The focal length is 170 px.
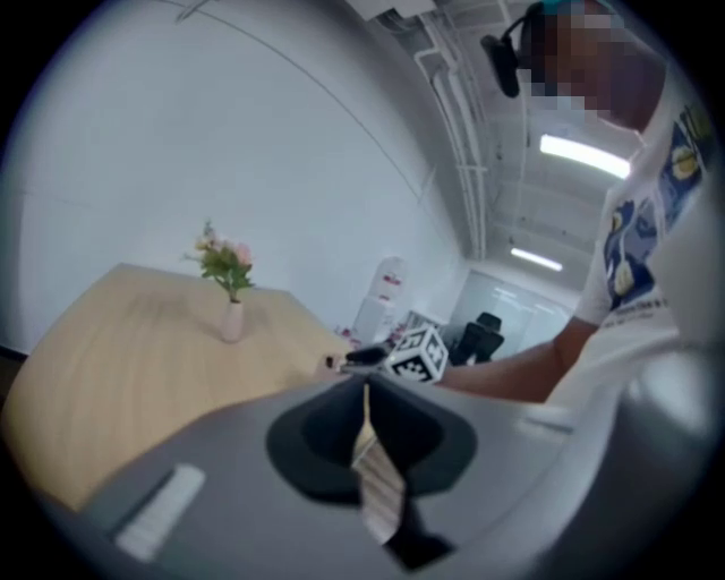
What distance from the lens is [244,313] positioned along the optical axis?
613 millimetres

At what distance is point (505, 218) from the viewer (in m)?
3.121

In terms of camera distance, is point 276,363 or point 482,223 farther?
point 482,223

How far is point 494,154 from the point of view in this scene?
6.442 ft

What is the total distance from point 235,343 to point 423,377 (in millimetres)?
513

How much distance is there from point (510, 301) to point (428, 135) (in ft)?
14.053

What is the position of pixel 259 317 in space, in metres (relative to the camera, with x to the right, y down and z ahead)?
(-0.428, 0.118, 0.639)

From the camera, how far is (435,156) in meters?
1.828

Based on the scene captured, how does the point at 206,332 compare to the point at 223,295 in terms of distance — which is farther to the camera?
the point at 223,295

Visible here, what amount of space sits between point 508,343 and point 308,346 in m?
4.952

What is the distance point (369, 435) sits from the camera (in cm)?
31.6

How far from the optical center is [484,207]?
2.155 m

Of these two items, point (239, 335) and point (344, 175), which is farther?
point (344, 175)

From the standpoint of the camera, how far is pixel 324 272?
132.1 centimetres

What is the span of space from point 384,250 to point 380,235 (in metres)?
0.198

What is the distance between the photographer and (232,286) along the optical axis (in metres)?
0.396

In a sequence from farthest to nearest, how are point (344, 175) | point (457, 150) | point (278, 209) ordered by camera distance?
point (457, 150) → point (344, 175) → point (278, 209)

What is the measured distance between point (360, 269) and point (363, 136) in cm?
113.7

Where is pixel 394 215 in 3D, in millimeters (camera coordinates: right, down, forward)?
(325, -767, 1687)

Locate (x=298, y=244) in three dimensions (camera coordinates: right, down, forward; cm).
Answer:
(-43.4, -30.1, 108.0)

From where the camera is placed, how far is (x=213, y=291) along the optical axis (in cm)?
64.7

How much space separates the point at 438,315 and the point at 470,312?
41.89 inches

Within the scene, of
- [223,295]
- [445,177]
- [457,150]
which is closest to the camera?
[223,295]
